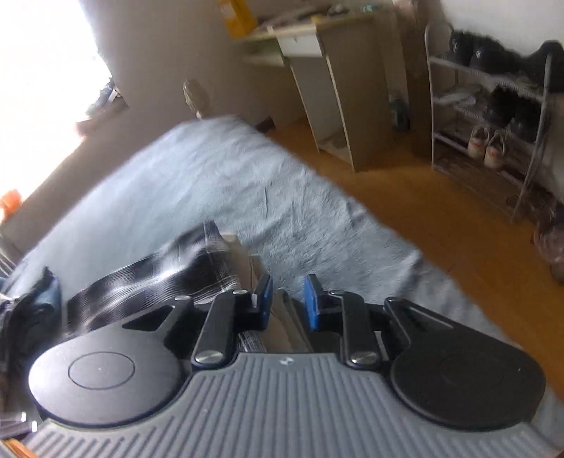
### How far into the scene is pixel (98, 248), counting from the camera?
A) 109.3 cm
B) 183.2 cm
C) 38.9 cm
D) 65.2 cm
C) 38.9 cm

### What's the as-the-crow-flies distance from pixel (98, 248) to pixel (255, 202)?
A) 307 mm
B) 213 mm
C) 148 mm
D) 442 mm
A) 307 mm

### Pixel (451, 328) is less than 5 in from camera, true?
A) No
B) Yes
B) Yes

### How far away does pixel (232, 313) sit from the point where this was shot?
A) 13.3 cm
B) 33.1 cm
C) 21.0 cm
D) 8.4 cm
D) 8.4 cm

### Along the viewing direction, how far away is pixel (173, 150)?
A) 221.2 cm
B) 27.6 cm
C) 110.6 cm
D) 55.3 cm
D) 55.3 cm

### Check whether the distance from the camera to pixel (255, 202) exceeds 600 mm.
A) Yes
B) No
B) No

